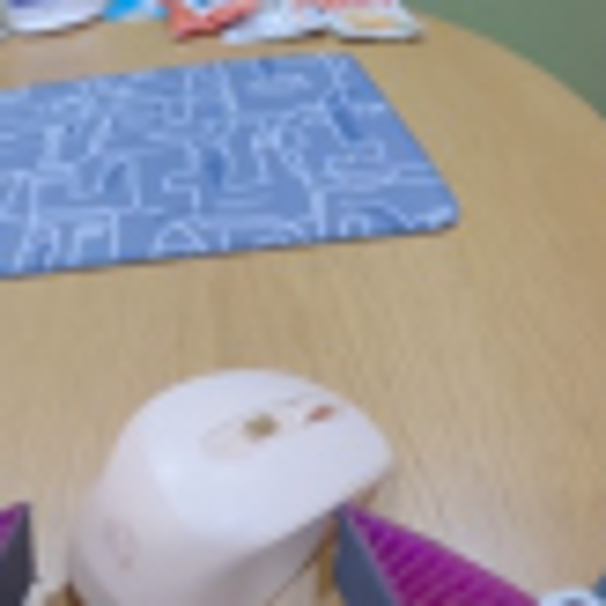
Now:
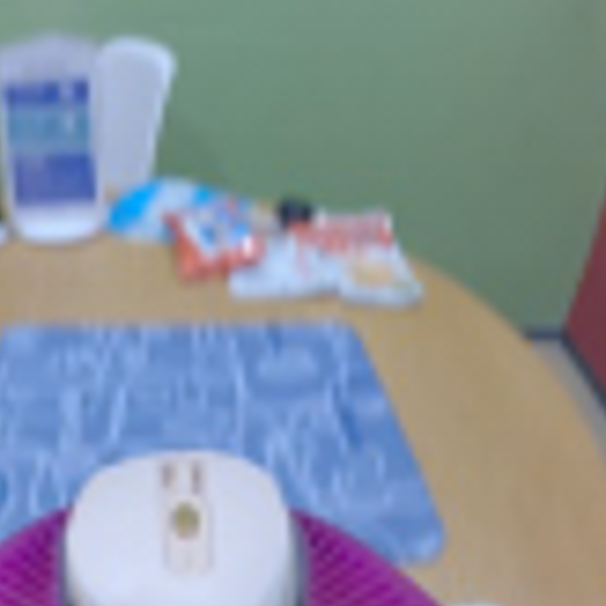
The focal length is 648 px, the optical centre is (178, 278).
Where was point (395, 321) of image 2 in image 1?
[395, 49]
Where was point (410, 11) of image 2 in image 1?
out of view
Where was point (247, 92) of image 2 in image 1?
out of view
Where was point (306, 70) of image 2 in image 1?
out of view
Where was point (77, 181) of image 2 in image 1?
out of view
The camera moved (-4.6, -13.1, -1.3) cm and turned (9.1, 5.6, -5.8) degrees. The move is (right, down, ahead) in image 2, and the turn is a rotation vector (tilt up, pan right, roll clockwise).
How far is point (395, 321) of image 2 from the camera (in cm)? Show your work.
Match in image 1: (395, 49)
Lens distortion: too large to triangulate
Depth by eye ≈ 56.2 cm
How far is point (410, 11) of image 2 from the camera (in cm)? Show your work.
Match in image 1: out of view, so can't triangulate
Depth by eye ≈ 129.1 cm
